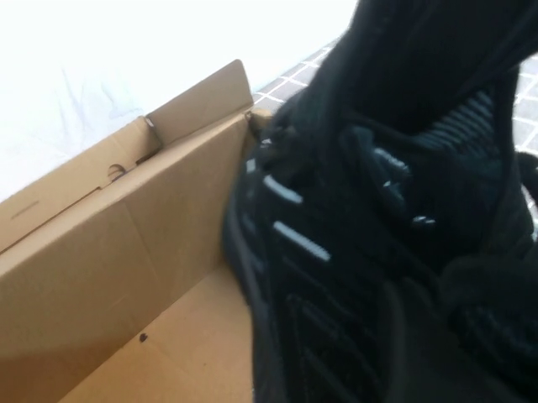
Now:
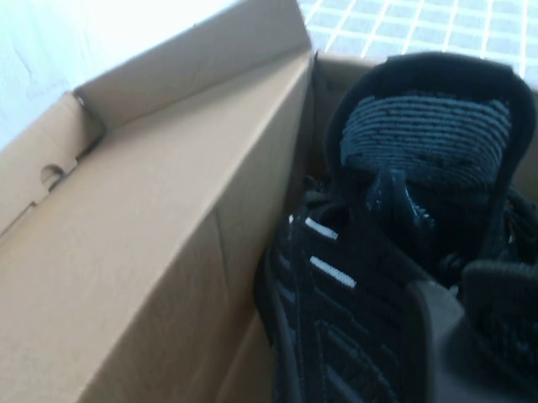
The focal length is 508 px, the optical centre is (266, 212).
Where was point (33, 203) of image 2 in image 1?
[99, 187]
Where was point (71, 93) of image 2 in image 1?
[143, 117]
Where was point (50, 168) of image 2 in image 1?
[116, 166]
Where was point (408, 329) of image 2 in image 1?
on the gripper
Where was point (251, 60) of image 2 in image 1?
[229, 110]
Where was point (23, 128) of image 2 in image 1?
[103, 138]
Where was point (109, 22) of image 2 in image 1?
[184, 69]
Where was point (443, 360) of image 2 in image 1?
on the gripper
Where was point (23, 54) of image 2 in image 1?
[110, 90]
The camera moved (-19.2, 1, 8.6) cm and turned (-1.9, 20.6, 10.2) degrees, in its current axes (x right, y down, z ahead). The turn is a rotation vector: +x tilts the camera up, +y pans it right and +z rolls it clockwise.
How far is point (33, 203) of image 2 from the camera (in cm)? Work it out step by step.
In image 1: (99, 187)
Lens distortion: small
Without the rotation = (99, 187) rotated by (1.9, -20.6, -10.2) degrees = (-146, 218)
Parallax in x = -146 − 33 = -179 px
Pixels from centre = -146 − 266 = -412 px
Depth = (focal length × move right − pixels from centre × move ahead) / parallax = (508 × (-19.2) − (-412) × 8.6) / (-179) = (-9753.6 − (-3543.2)) / (-179) = -6210.4 / (-179) = 34.7 cm
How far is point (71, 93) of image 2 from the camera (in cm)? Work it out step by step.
In image 1: (143, 117)
Lens distortion: small
Without the rotation = (143, 117) rotated by (1.9, -20.6, -10.2) degrees = (-101, 127)
Parallax in x = -101 − 71 = -172 px
Pixels from centre = -101 − 266 = -367 px
Depth = (focal length × move right − pixels from centre × move ahead) / parallax = (508 × (-19.2) − (-367) × 8.6) / (-172) = (-9753.6 − (-3156.2)) / (-172) = -6597.4 / (-172) = 38.4 cm
